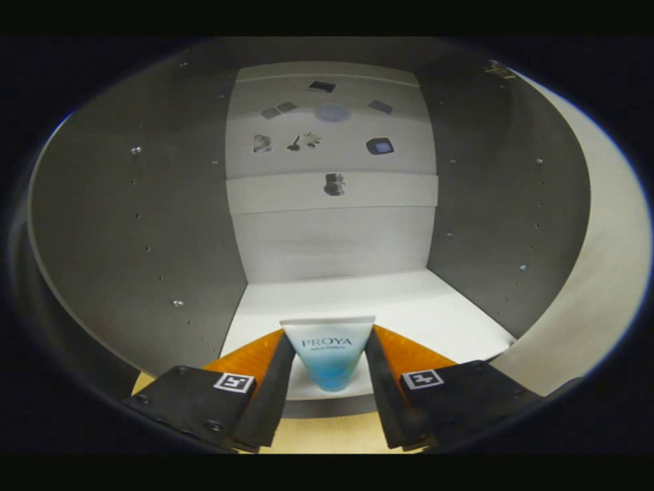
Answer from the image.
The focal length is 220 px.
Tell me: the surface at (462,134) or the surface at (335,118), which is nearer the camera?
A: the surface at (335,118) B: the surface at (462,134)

B: the surface at (462,134)

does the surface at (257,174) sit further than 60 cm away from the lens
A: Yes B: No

B: No

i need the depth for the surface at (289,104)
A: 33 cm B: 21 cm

A: 33 cm

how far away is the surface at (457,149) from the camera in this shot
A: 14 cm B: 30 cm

B: 30 cm

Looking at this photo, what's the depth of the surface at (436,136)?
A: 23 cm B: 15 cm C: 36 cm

C: 36 cm

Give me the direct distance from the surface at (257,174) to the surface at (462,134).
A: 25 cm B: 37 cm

B: 37 cm

